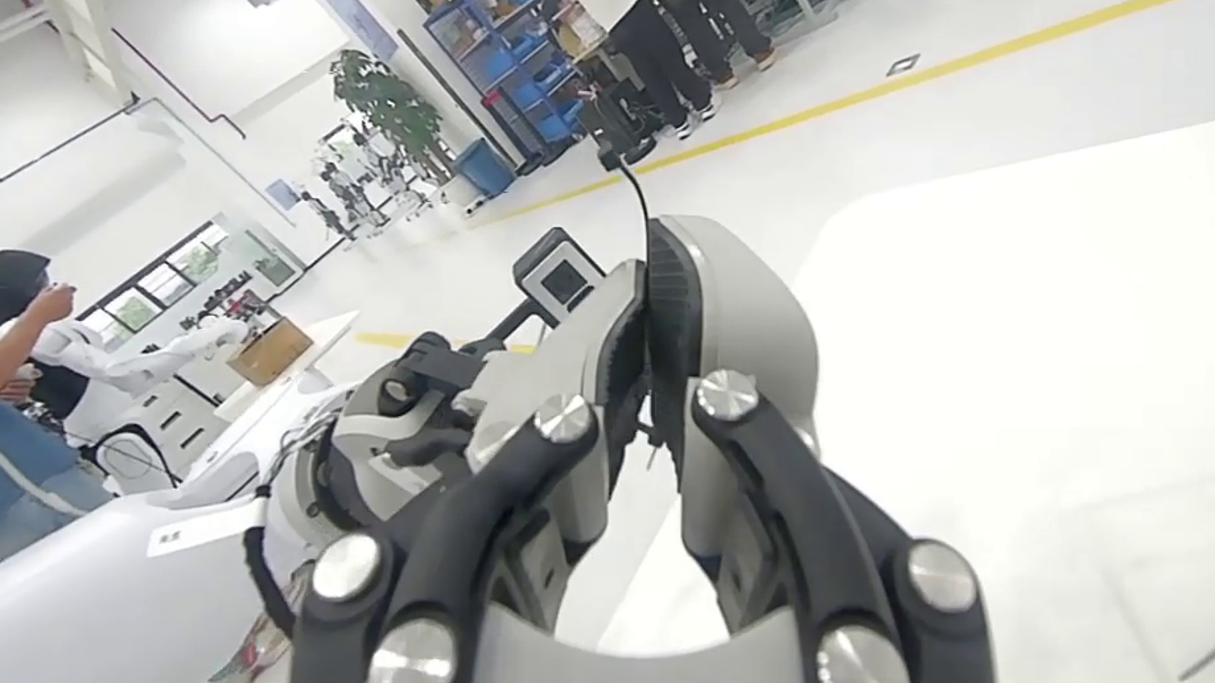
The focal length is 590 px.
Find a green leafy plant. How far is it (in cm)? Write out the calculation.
Position in the image: (384, 98)
Opposite edges: (335, 60), (447, 152)
Size in pixels = sqrt((447 - 335)^2 + (152 - 60)^2) = 145 px
Physical size ≈ 129.7 cm
Distance from the camera = focal length * physical size / size in pixels = 590 * 129.7 / 145 = 527.7 cm
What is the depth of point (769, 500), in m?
0.071
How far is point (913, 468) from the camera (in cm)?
35.7
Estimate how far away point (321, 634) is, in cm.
6.2
